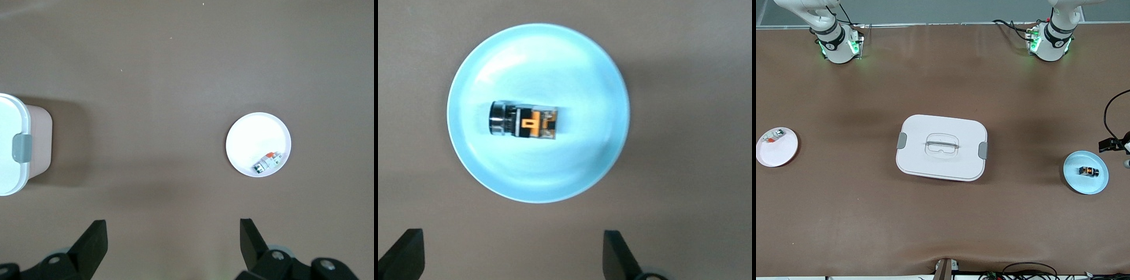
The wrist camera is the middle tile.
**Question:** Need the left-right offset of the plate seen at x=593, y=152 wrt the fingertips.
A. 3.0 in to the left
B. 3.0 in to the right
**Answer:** B.

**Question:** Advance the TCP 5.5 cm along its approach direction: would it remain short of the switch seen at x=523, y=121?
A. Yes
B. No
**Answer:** A.

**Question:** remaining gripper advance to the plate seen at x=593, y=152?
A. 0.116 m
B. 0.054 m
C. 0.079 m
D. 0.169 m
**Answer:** D.

